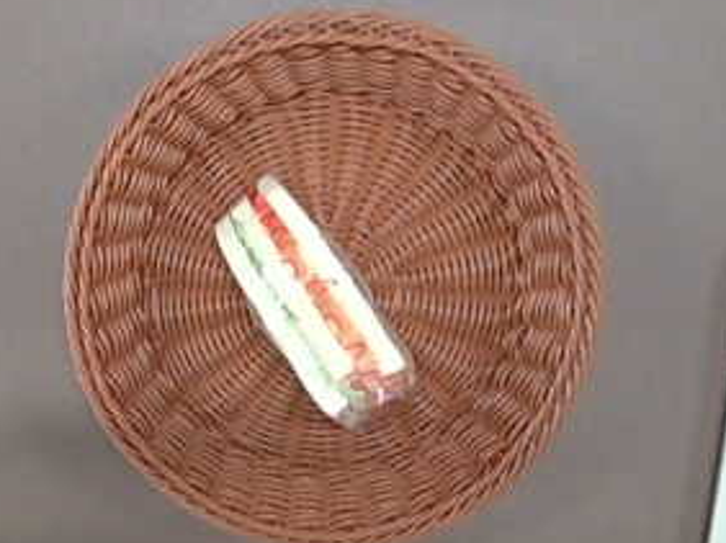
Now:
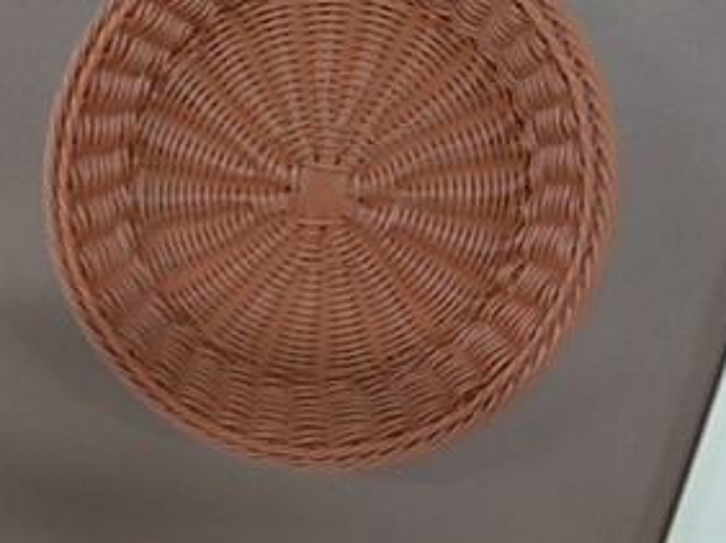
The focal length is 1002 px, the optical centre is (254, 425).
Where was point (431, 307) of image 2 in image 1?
[444, 381]
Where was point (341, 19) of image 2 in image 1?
[323, 128]
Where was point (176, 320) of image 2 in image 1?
[203, 425]
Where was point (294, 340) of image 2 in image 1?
[318, 430]
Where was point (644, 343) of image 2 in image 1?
[651, 387]
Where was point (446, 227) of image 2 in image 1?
[448, 305]
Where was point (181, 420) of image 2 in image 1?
[222, 521]
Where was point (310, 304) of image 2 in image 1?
hidden
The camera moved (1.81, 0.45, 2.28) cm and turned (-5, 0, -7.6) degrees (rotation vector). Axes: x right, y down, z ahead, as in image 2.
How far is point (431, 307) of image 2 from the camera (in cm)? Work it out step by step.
Match in image 1: (444, 381)
Lens distortion: small
Corrected for the turn = (444, 381) rotated by (5, 0, 7.6) degrees = (455, 319)
Parallax in x = 455 − 431 = 24 px
Pixels from centre = 455 − 254 = 201 px
Depth = (focal length × move right − pixels from centre × move ahead) / parallax = (1002 × 1.81 − 201 × 2.28) / 24 = (1813.62 − 458.28) / 24 = 1355.34 / 24 = 56.5 cm
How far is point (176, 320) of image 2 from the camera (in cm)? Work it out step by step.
Match in image 1: (203, 425)
Lens distortion: small
Corrected for the turn = (203, 425) rotated by (5, 0, 7.6) degrees = (209, 331)
Parallax in x = 209 − 176 = 33 px
Pixels from centre = 209 − 254 = -45 px
Depth = (focal length × move right − pixels from centre × move ahead) / parallax = (1002 × 1.81 − (-45) × 2.28) / 33 = (1813.62 − (-102.6)) / 33 = 1916.22 / 33 = 58.1 cm
